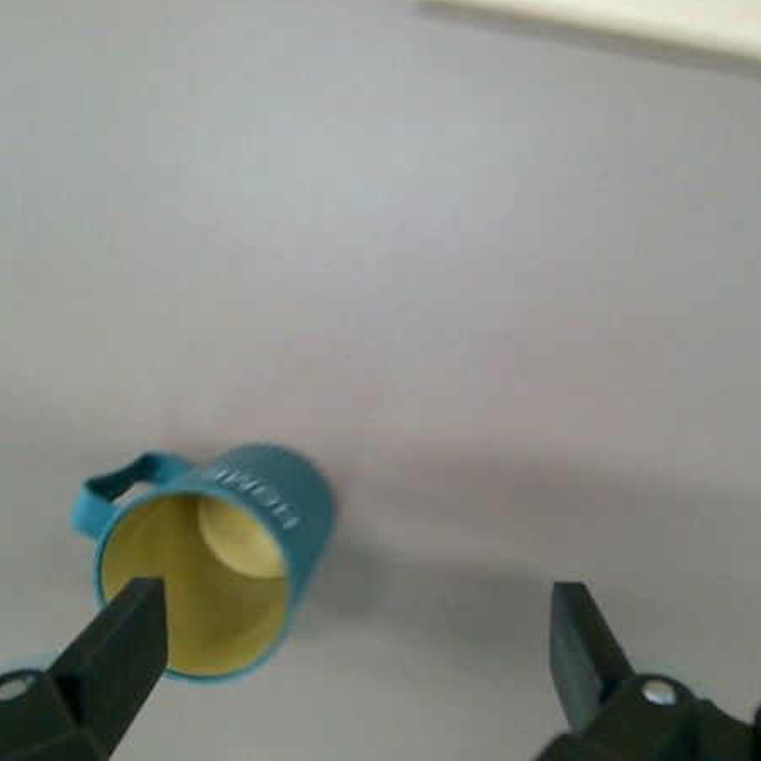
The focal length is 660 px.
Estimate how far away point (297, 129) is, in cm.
34.1
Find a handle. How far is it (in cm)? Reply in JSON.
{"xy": [155, 468], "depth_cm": 35.1}
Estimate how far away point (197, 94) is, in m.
0.34
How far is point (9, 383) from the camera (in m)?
0.36
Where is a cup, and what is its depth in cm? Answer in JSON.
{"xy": [233, 531], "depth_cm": 33.7}
